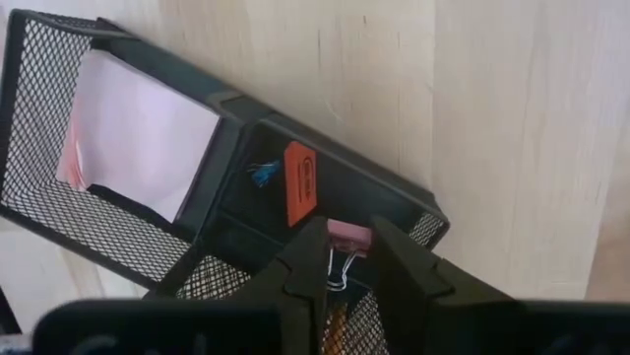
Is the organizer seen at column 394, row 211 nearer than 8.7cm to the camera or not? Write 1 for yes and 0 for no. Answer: 0
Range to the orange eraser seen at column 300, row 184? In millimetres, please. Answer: 176mm
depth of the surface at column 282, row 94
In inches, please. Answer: 7.0in
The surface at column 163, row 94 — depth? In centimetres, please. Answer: 17.6cm
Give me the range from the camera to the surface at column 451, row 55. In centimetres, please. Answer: 16.0cm
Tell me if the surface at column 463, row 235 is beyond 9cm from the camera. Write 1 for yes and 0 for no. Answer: 1
